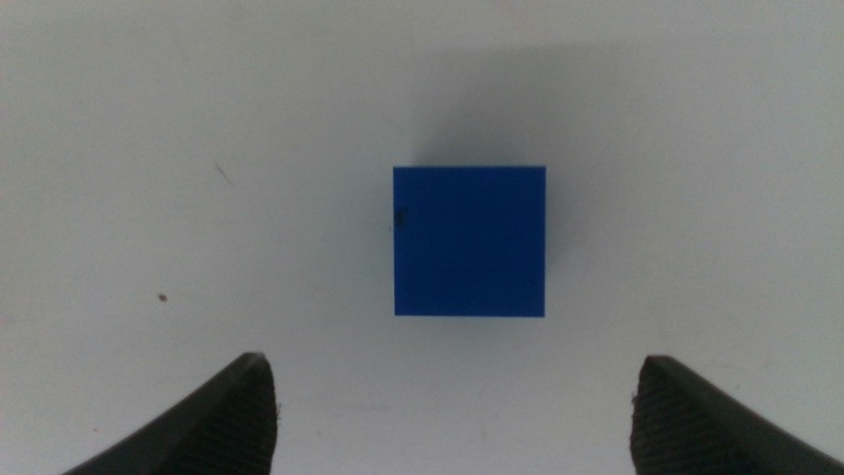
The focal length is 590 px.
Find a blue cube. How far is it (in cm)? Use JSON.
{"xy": [467, 209], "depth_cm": 19.0}
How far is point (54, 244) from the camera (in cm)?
25.8
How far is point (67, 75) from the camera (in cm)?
25.1
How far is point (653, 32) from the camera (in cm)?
23.1
